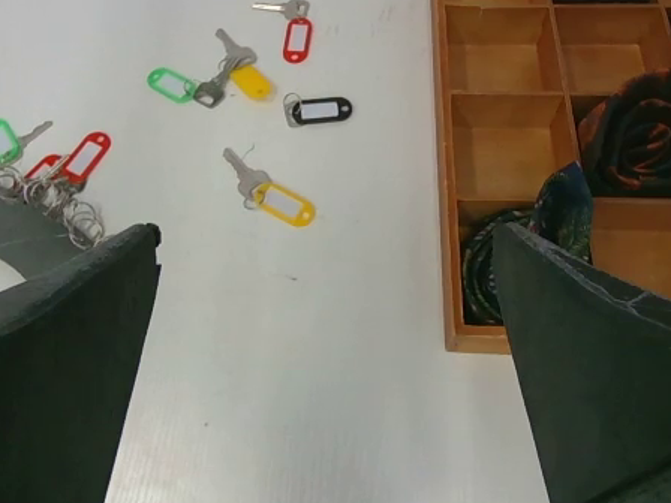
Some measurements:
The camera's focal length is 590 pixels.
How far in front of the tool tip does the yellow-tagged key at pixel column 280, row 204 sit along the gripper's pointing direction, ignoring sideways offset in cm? Approx. 17.4 centimetres.
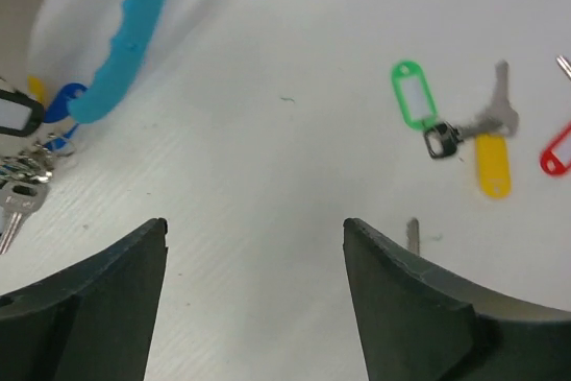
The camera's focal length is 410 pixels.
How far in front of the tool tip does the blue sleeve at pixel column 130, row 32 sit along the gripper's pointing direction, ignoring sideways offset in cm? Approx. 14.6 centimetres.
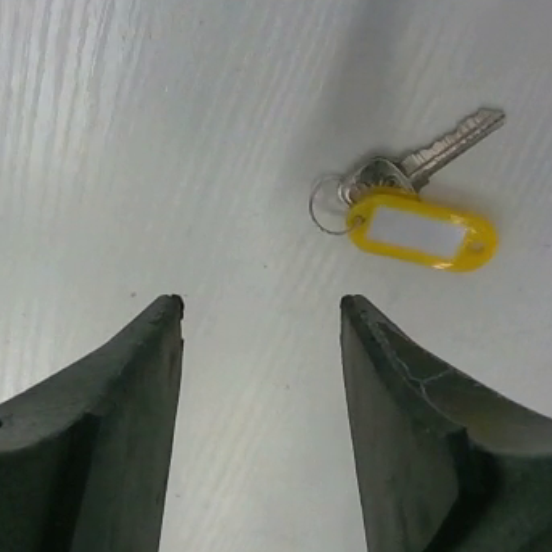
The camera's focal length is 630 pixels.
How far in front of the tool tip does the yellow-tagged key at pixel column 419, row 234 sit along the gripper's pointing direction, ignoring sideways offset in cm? Approx. 4.6 centimetres.
